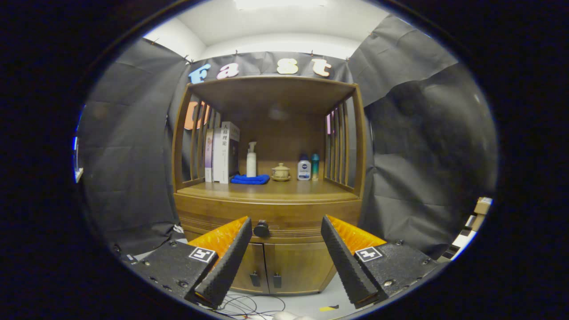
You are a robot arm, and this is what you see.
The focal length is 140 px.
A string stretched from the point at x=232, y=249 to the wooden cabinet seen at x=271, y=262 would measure 0.380 meters.
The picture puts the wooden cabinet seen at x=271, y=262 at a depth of 0.332 meters.
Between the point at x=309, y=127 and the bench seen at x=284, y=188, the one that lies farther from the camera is the point at x=309, y=127.
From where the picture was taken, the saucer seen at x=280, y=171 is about 0.614 meters away.
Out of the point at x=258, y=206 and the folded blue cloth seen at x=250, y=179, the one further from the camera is the folded blue cloth seen at x=250, y=179.
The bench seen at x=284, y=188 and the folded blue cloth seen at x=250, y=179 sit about 0.144 meters from each other.
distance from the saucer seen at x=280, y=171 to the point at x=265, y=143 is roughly 0.184 meters
